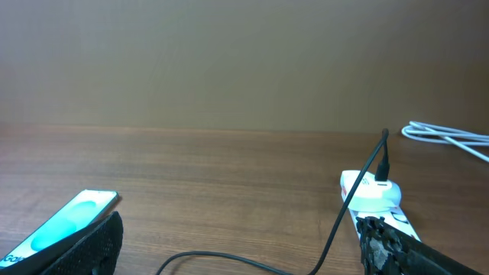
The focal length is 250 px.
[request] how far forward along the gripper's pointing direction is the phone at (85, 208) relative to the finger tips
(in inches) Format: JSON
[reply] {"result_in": 8.7}
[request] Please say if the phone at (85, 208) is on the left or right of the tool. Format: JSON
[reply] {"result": "left"}
